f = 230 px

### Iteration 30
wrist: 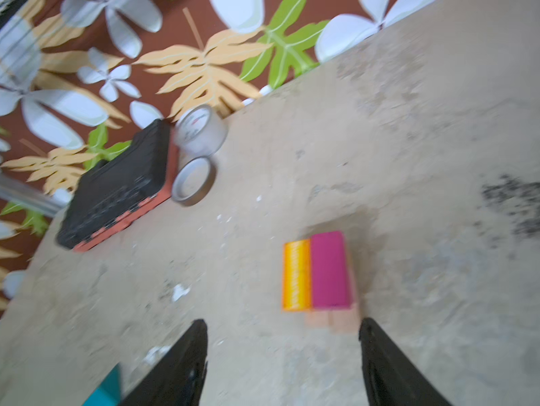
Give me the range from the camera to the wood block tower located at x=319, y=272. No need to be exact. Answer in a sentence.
It's roughly 192mm from the lens.

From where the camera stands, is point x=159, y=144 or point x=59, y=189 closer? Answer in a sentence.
Point x=159, y=144 is the nearer one.

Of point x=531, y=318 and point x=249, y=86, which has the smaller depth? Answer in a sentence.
Point x=531, y=318 is closer.

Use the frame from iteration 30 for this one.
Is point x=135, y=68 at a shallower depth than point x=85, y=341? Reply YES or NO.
NO


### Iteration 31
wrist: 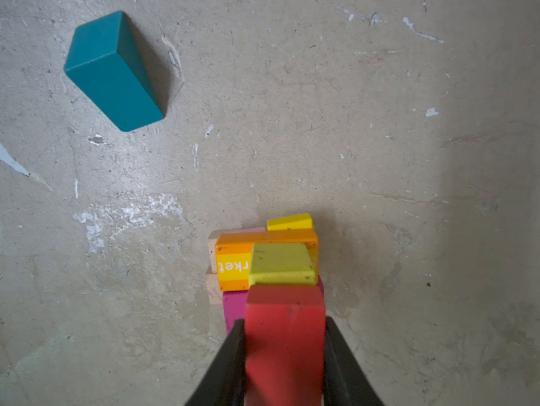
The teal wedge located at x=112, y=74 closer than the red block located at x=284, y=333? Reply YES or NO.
NO

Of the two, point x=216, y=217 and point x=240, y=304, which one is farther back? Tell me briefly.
Point x=216, y=217, I'd say.

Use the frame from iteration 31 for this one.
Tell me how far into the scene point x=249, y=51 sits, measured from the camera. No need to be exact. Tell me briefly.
Approximately 141mm.

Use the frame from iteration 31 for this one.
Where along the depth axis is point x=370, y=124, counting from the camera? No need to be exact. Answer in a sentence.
It's roughly 152mm from the lens.

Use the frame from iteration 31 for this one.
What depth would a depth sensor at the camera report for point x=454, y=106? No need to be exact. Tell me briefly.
Maybe 150mm.

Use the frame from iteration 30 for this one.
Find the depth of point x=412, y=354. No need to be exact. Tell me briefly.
Close to 173mm.

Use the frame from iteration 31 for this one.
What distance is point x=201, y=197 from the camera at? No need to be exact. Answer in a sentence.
It's 165mm away.

